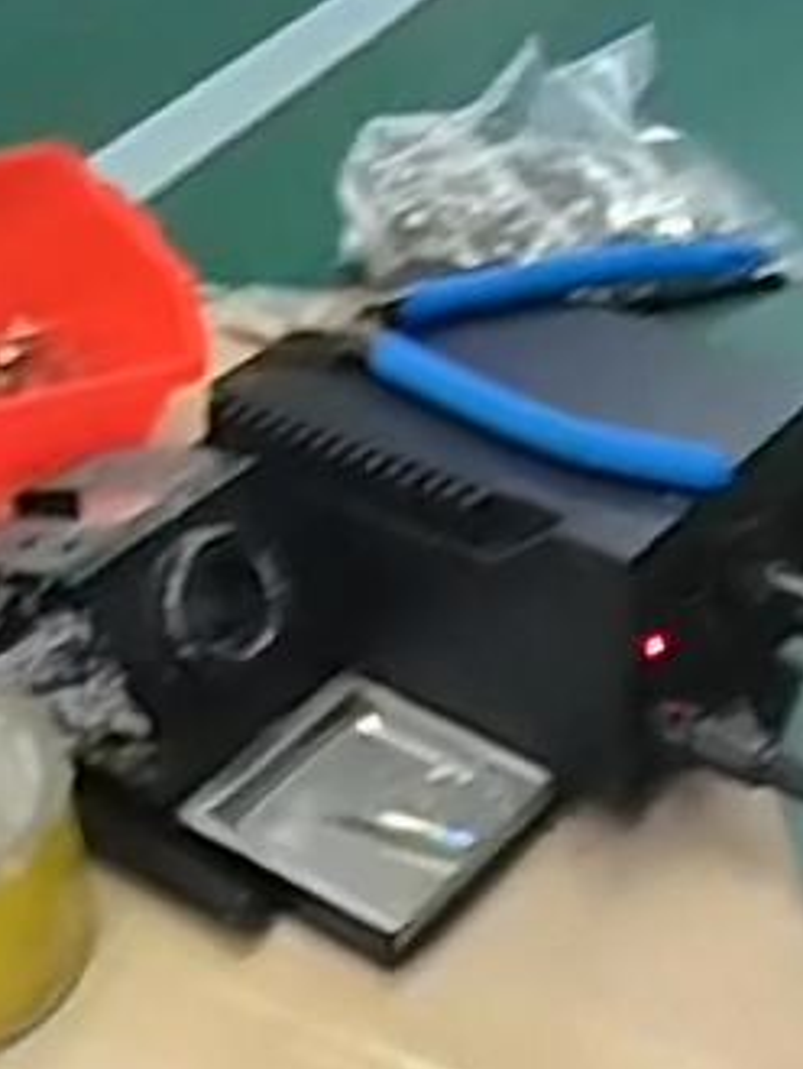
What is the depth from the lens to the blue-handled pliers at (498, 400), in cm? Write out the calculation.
Opposite edges: (329, 332), (771, 251)
Physical size parallel to the image plane ≈ 12.1 cm
Size in pixels = √((771 − 329)² + (332 − 251)²) = 449 px
Focal length ≈ 1890 px
Depth = focal length × physical size / size in pixels = 1890 × 12.1 / 449 = 50.9 cm
